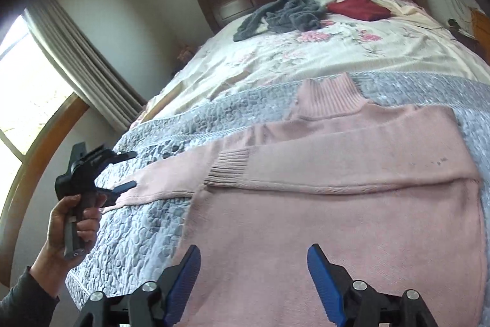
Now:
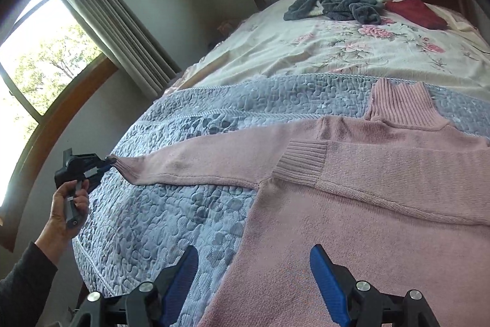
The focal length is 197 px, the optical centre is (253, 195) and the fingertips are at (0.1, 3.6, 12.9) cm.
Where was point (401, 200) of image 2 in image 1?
[313, 182]
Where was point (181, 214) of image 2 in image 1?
[141, 227]
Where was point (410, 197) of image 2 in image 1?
[323, 177]
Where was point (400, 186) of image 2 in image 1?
[313, 170]
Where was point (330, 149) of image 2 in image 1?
[252, 153]
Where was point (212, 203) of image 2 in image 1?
[163, 214]
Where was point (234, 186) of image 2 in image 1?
[178, 197]
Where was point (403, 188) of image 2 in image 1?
[316, 171]
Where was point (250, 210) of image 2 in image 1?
[187, 214]
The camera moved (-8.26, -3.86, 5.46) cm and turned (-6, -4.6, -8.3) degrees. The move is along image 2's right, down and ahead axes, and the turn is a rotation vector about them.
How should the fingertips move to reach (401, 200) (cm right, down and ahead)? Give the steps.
In image 1: (313, 182)
Lens distortion: too large to triangulate
Depth by eye ~ 19.8 cm
Right of the camera ~ 19.0 cm
Down from the camera ~ 0.6 cm
Offset = (right, down, depth) - fingertips = (19.0, 0.6, 19.8) - (0.1, 3.6, 12.9) = (18.9, -3.0, 6.9) cm
Between the fingers? no
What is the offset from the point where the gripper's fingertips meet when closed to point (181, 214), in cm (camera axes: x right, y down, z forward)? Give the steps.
In image 1: (141, 227)
Lens distortion: noticeable, but triangulation still works here
With the camera's turn undone = (141, 227) rotated by (6, 4.6, 8.3) degrees = (160, 191)
Shift in y = 191 - 214 = -23 px
Pixels from centre = 191 - 195 = -4 px
Depth = (focal length * move down - pixels from centre * move ahead) / shift = (197 * (-3.86) - (-4) * 5.46) / (-23) = (-760.42 - (-21.84)) / (-23) = -738.58 / (-23) = 32.1 cm
Right of the camera ~ -12.5 cm
Down from the camera ~ 3.3 cm
Offset = (right, down, depth) - fingertips = (-12.5, 3.3, 32.1) - (0.1, 3.6, 12.9) = (-12.6, -0.3, 19.2) cm
Between the fingers? no
